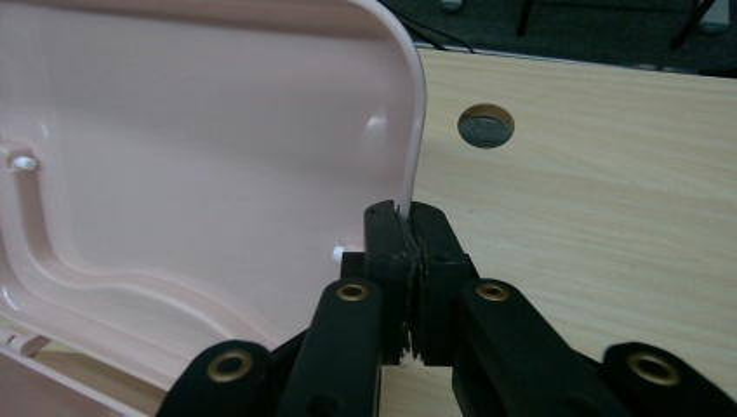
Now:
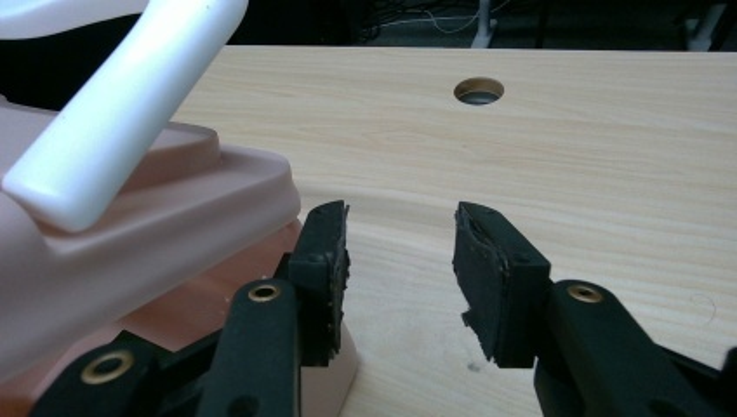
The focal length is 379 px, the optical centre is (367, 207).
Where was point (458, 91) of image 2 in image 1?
[460, 120]
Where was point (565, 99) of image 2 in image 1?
[582, 146]
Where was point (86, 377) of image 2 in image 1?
on the gripper
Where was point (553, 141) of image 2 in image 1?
[568, 208]
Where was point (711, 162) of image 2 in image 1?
[730, 247]
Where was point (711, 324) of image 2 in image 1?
out of view
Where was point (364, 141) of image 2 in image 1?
hidden
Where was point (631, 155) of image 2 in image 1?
[649, 232]
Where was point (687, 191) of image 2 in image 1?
[701, 286]
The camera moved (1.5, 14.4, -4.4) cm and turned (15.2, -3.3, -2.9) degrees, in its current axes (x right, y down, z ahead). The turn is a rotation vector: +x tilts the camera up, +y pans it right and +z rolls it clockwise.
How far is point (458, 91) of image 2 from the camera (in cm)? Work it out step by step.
In image 1: (460, 120)
Lens distortion: small
Without the rotation = (460, 120) rotated by (-15.2, 3.3, 2.9) degrees = (483, 227)
Disparity in y = 227 − 91 = 136 px
Pixels from centre = 227 − 207 = 20 px
Depth = (focal length × move down − pixels from centre × move ahead) / disparity = (379 × 14.4 − 20 × (-4.4)) / 136 = (5457.6 − (-88)) / 136 = 5545.6 / 136 = 40.8 cm
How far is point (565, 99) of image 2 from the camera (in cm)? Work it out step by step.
In image 1: (582, 146)
Lens distortion: small
Without the rotation = (582, 146) rotated by (-15.2, 3.3, 2.9) degrees = (611, 259)
Disparity in y = 259 − 99 = 160 px
Pixels from centre = 259 − 207 = 52 px
Depth = (focal length × move down − pixels from centre × move ahead) / disparity = (379 × 14.4 − 52 × (-4.4)) / 160 = (5457.6 − (-228.8)) / 160 = 5686.4 / 160 = 35.5 cm
